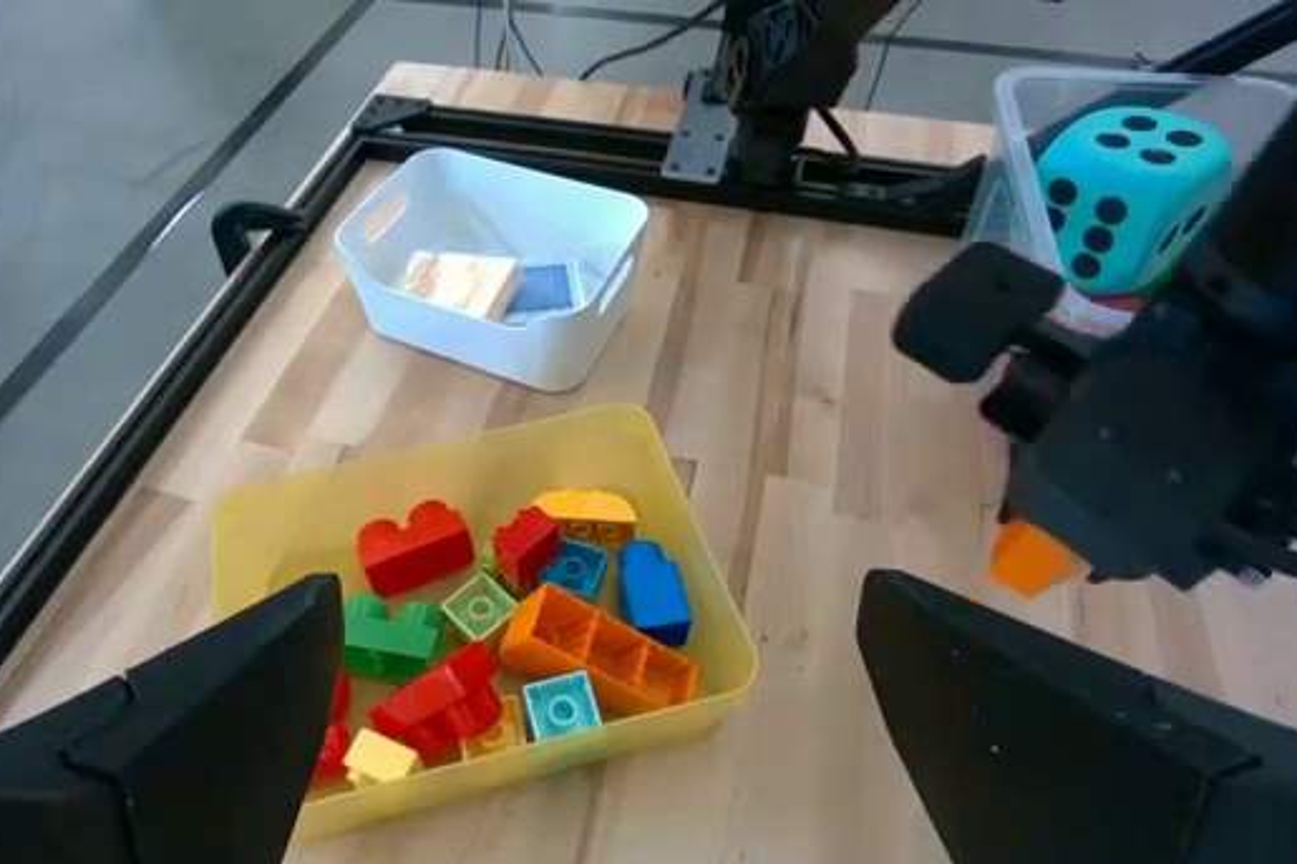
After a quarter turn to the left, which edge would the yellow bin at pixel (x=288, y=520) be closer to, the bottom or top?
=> Bottom.
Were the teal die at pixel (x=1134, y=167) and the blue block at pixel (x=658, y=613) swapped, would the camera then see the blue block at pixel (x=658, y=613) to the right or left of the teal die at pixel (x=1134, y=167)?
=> Right.
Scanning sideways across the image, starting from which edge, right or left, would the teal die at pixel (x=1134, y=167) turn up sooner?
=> Right.
